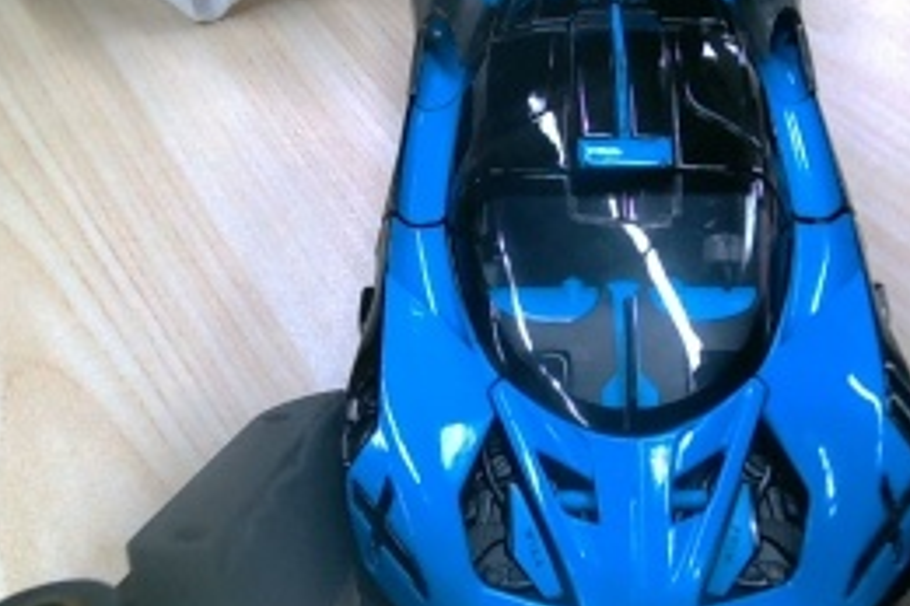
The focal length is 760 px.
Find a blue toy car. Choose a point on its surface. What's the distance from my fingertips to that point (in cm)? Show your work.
Where the fingertips would meet: pixel (612, 435), depth ≈ 11.2 cm
Blue toy car: pixel (631, 443), depth ≈ 8.7 cm
Forward = object depth - fingertip depth = 8.7 - 11.2 = -2.5 cm
Right of the fingertips ≈ 0.0 cm
Down from the fingertips ≈ -0.1 cm
Distance = √(forward² + right² + down²) = √((-2.5)² + 0.0² + (-0.1)²) = 2.5 cm
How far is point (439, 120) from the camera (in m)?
0.111
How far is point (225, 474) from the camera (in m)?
0.070
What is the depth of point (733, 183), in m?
0.094
